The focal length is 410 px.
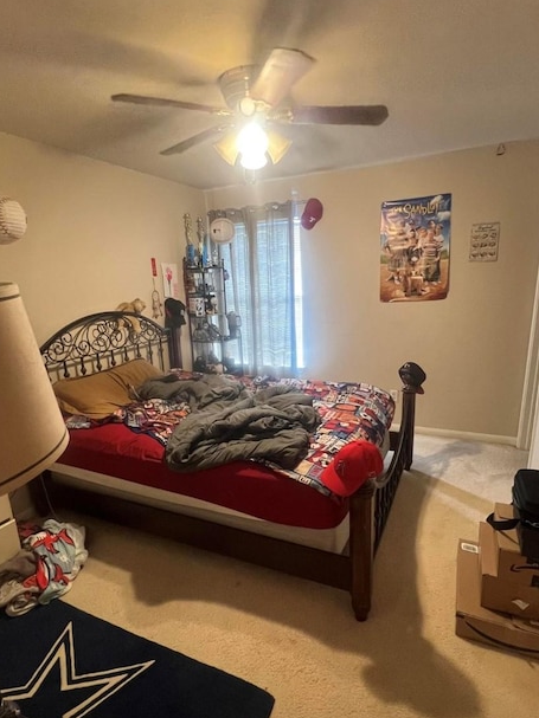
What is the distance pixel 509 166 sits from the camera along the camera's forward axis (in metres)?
3.34

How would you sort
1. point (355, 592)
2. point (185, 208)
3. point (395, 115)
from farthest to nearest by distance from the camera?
1. point (185, 208)
2. point (395, 115)
3. point (355, 592)

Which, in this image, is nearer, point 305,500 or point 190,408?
point 305,500

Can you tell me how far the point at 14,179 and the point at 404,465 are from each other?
3.39 metres

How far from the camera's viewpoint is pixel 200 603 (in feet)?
6.40

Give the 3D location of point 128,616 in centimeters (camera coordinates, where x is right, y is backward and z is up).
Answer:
(-70, -191, -128)

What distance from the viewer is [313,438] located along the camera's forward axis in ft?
7.20

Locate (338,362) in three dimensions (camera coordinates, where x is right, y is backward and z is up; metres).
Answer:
(0.70, -4.20, -0.06)

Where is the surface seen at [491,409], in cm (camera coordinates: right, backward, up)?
(200, -368, -48)

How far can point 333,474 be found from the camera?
176cm

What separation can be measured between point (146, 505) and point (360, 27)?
2.50 metres

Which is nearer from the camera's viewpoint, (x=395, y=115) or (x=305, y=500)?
(x=305, y=500)

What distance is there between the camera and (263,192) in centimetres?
423

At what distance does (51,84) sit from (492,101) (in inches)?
94.1

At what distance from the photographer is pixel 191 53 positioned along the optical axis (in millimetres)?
1824

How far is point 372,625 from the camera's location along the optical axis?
180 cm

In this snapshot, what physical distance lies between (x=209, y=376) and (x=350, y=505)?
6.25ft

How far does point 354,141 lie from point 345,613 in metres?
3.07

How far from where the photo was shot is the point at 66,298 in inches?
121

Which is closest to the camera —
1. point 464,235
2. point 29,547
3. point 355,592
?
point 355,592

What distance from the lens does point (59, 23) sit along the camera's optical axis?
1.60m

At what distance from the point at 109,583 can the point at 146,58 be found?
2558 millimetres
